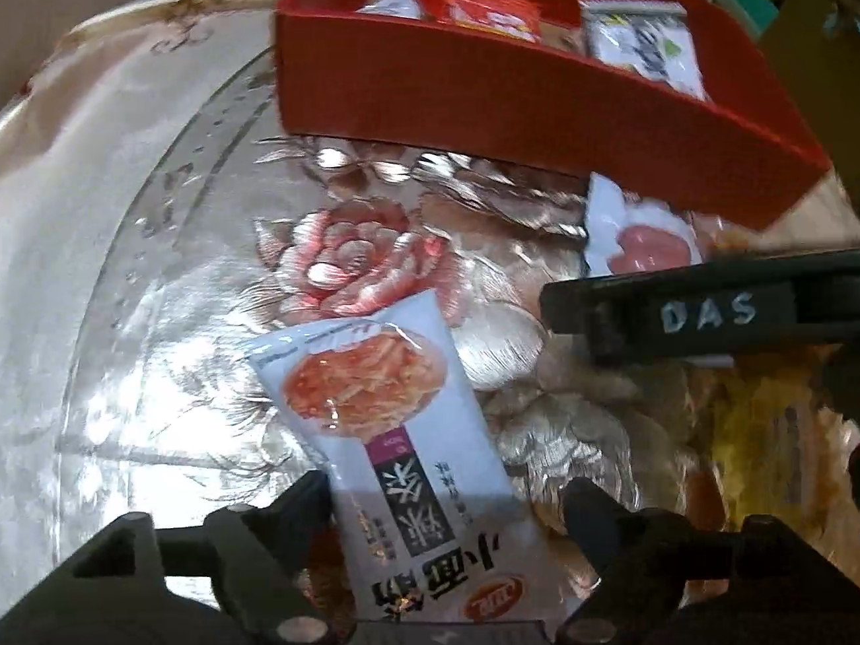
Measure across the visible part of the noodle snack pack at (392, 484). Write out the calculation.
Real size ≈ 5.5 cm
Edge pixels: (334, 510), (490, 443)
Size in the image = √((490 − 334)² + (510 − 443)²) = 170 px
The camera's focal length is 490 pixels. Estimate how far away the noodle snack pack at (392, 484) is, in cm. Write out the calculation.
Distance from the camera = focal length × real size ÷ size in the image = 490 × 5.5 ÷ 170 = 15.9 cm
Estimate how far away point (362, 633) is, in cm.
6.0
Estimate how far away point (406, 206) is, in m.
0.204
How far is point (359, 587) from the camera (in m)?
0.138
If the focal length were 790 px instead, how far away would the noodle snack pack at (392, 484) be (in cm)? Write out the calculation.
Distance from the camera = focal length × real size ÷ size in the image = 790 × 5.5 ÷ 170 = 25.6 cm
